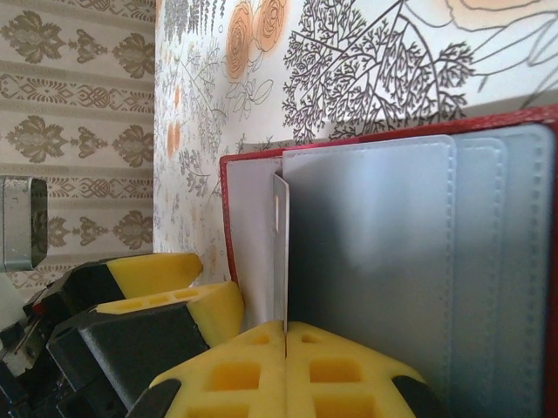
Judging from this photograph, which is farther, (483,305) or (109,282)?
(109,282)

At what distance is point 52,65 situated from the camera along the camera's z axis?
48.9 centimetres

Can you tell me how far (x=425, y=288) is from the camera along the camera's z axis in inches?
2.85

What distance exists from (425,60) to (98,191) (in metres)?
0.573

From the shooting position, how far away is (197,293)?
14.8cm

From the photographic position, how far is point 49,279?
21.01 inches

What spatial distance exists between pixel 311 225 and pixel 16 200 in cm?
12.5

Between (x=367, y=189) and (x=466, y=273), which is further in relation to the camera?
(x=367, y=189)

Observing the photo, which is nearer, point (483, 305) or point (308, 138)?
point (483, 305)

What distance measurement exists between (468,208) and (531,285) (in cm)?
1.6

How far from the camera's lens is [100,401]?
0.395 ft

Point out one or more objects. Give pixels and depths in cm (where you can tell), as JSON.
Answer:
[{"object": "card", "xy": [280, 252]}, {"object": "open red wallet", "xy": [392, 262], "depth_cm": 8.0}]

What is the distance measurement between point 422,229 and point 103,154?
0.571 m

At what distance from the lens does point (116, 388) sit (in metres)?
0.120

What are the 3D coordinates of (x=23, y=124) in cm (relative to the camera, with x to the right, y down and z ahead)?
(-37.2, -12.2, 48.6)

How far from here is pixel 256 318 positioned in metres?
0.152

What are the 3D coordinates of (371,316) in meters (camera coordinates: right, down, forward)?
(0.023, 0.028, 0.087)

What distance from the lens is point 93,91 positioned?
1.701 feet
